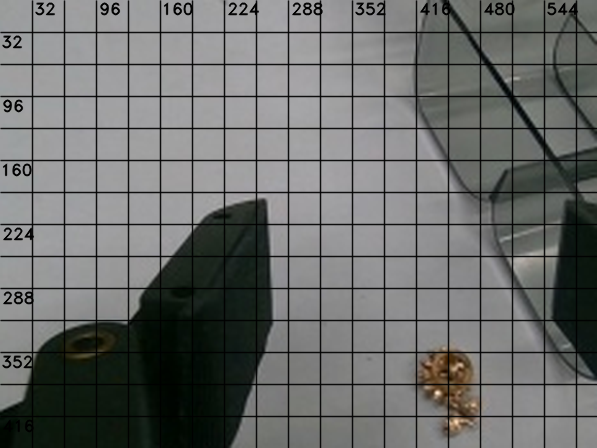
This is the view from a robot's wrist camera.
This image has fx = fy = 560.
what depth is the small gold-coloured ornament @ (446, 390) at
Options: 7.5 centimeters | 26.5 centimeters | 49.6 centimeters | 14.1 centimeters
14.1 centimeters
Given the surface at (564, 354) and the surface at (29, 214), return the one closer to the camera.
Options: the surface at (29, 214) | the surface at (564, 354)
the surface at (564, 354)
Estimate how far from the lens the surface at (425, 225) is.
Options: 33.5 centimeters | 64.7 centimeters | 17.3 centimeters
17.3 centimeters
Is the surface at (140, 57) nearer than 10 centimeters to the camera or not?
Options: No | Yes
No
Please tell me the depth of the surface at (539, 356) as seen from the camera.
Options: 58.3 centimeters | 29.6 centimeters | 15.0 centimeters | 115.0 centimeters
15.0 centimeters
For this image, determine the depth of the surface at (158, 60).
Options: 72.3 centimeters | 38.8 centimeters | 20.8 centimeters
20.8 centimeters
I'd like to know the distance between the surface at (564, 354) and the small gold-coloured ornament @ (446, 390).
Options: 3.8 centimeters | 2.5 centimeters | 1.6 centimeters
3.8 centimeters
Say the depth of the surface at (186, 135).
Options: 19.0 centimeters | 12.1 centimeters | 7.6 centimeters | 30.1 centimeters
19.0 centimeters
